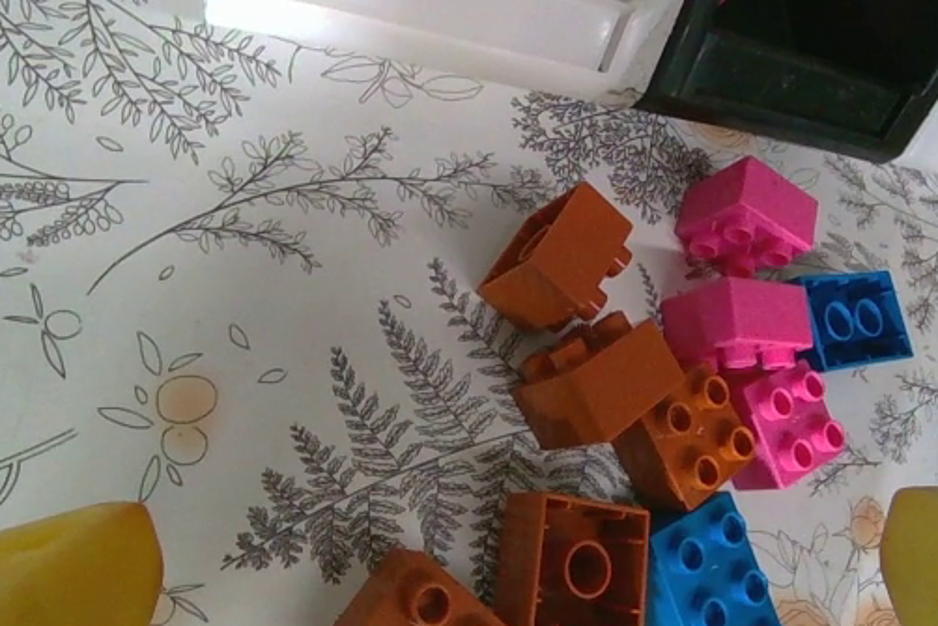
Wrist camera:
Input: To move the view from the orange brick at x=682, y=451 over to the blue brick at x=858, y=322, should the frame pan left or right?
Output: Right
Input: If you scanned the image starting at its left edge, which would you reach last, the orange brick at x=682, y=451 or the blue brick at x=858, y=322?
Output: The blue brick
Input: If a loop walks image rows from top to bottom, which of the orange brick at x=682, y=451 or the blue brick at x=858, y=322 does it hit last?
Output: The orange brick
